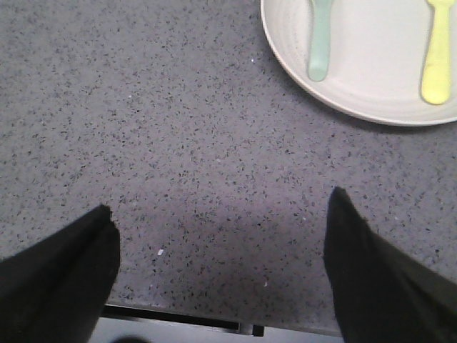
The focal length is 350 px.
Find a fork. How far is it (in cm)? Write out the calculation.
Location: (319, 56)
Endpoints: (311, 40), (329, 41)
Span in pixels = sqrt((329 - 311)^2 + (41 - 40)^2) = 18 px
Physical span ≈ 1.5 cm
Depth = focal length * physical span / span in pixels = 350 * 1.5 / 18 = 29.2 cm
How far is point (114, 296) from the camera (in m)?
0.242
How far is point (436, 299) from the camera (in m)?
0.066
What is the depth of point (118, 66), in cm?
31.6
